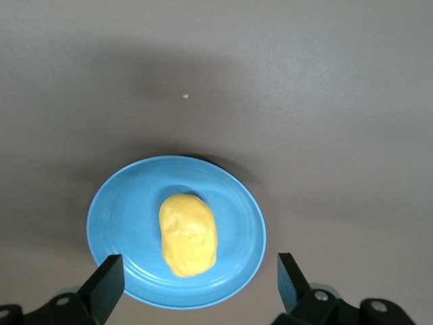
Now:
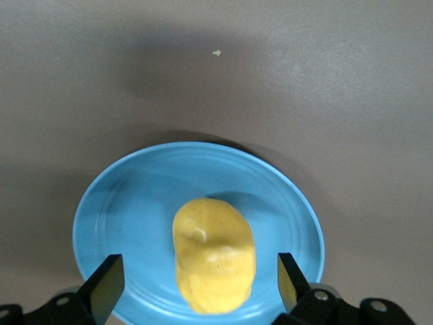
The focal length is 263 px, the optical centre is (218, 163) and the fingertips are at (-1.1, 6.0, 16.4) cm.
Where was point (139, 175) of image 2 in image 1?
[134, 179]
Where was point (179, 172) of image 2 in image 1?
[163, 176]
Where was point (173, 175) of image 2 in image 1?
[159, 178]
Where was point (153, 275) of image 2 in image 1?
[145, 256]
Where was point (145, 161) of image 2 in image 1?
[139, 169]
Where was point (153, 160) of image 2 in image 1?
[144, 169]
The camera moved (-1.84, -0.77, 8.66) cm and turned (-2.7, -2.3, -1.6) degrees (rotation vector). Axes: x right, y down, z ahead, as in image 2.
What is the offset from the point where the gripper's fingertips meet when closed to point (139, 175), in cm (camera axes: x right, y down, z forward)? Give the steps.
Match in image 1: (134, 179)
Lens distortion: small
Without the rotation = (134, 179) rotated by (2.7, 2.3, 1.6) degrees = (145, 164)
Parallax in y = 164 − 175 = -11 px
Pixels from centre = 164 − 163 = 1 px
Depth = (focal length × move down − pixels from centre × move ahead) ÷ parallax = (263 × (-0.77) − 1 × 8.66) ÷ (-11) = (-202.51 − 8.66) ÷ (-11) = -211.17 ÷ (-11) = 19.2 cm
Right of the camera = (x − centre x) × depth ÷ focal length = (139 − 218) × 19.2 ÷ 263 = -5.8 cm
Down from the camera = (y − centre y) × depth ÷ focal length = (175 − 163) × 19.2 ÷ 263 = 0.9 cm
From the fingertips = (right, down, depth) − fingertips = (-5.8, 0.9, 19.2) − (-1.1, 6.0, 16.4) = (-4.7, -5.1, 2.8) cm
Between the fingers? no
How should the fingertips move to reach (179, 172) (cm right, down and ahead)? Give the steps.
Match in image 1: (163, 176)
Lens distortion: small
Without the rotation = (163, 176) rotated by (2.7, 2.3, 1.6) degrees = (174, 162)
Parallax in y = 162 − 172 = -10 px
Pixels from centre = 162 − 163 = -1 px
Depth = (focal length × move down − pixels from centre × move ahead) ÷ parallax = (263 × (-0.77) − (-1) × 8.66) ÷ (-10) = (-202.51 − (-8.66)) ÷ (-10) = -193.85 ÷ (-10) = 19.4 cm
Right of the camera = (x − centre x) × depth ÷ focal length = (179 − 218) × 19.4 ÷ 263 = -2.9 cm
Down from the camera = (y − centre y) × depth ÷ focal length = (172 − 163) × 19.4 ÷ 263 = 0.7 cm
From the fingertips = (right, down, depth) − fingertips = (-2.9, 0.7, 19.4) − (-1.1, 6.0, 16.4) = (-1.8, -5.3, 3.0) cm
Between the fingers? no
